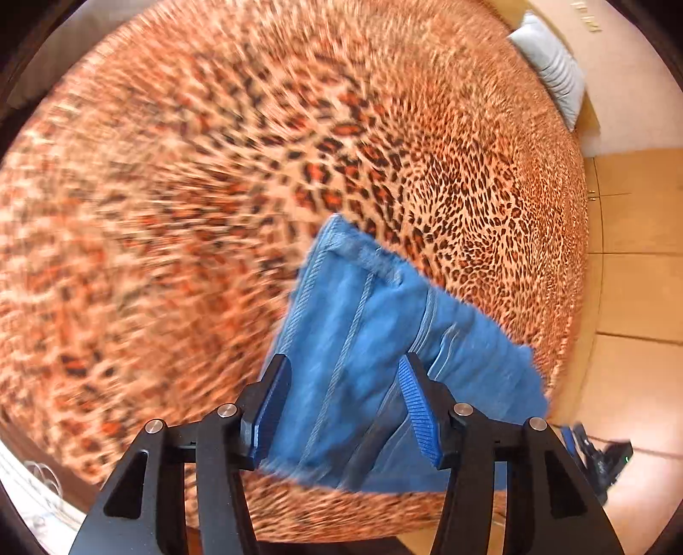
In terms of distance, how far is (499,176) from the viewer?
36.5 centimetres

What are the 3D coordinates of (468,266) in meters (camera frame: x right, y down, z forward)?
(0.156, -0.023, 0.300)

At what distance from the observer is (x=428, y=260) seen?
0.868 ft

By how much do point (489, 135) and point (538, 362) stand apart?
0.470 meters

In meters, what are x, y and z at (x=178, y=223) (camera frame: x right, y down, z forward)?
(-0.111, -0.042, 0.153)

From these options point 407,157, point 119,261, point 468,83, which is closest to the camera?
point 119,261

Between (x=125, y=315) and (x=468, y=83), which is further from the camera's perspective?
(x=468, y=83)

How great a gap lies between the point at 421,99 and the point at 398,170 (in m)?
0.144

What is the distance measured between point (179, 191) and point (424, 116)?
0.963 ft

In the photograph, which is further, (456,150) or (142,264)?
(456,150)

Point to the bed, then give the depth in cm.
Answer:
[214, 171], 16.4 cm

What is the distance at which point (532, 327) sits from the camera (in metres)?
0.414

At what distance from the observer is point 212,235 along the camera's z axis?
165mm

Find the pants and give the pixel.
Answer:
(384, 354)

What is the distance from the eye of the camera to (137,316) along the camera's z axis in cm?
13.8

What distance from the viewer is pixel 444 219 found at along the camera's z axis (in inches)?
10.97

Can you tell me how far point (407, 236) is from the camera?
25.1cm

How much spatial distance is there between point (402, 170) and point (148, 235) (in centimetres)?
23.7

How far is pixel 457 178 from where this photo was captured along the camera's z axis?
300 mm
